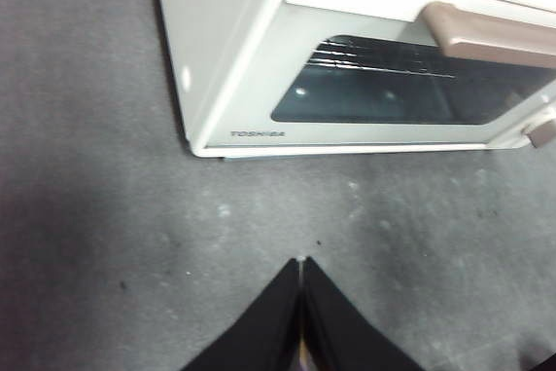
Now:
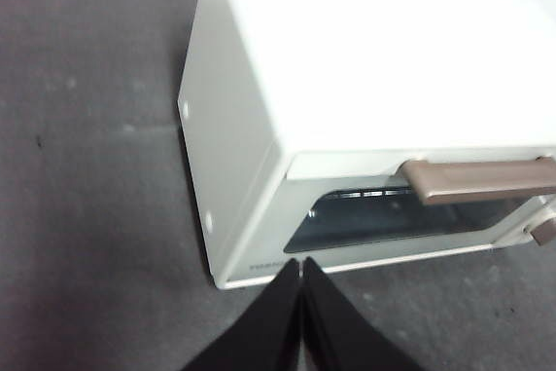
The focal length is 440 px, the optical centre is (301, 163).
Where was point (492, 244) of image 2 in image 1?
[485, 145]
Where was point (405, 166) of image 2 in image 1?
[429, 8]
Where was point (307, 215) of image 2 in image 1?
[303, 69]
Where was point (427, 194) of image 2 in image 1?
[453, 40]
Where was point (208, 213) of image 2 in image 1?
[185, 69]
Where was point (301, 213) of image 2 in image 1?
[297, 62]
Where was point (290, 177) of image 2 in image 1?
[290, 0]
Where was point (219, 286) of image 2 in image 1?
[195, 153]
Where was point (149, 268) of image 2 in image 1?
[114, 129]
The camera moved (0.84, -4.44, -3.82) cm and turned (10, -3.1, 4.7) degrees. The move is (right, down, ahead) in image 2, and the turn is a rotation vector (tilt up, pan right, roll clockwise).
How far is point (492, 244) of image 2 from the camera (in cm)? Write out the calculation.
Same point in image 1: (485, 145)
Lens distortion: small
Without the rotation = (485, 145) rotated by (-10, 3.1, -4.7) degrees = (516, 206)
Shift in y = 206 - 244 = -38 px
Pixels from centre = 206 - 163 = 43 px
Depth = (focal length * move down - pixels from centre * move ahead) / shift = (440 * (-4.44) - 43 * (-3.82)) / (-38) = (-1953.6 - (-164.26)) / (-38) = -1789.34 / (-38) = 47.1 cm
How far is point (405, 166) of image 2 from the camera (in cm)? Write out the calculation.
Same point in image 1: (429, 8)
Lens distortion: small
Without the rotation = (429, 8) rotated by (-10, 3.1, -4.7) degrees = (439, 78)
Shift in y = 78 - 166 = -88 px
Pixels from centre = 78 - 163 = -85 px
Depth = (focal length * move down - pixels from centre * move ahead) / shift = (440 * (-4.44) - (-85) * (-3.82)) / (-88) = (-1953.6 - 324.7) / (-88) = -2278.3 / (-88) = 25.9 cm
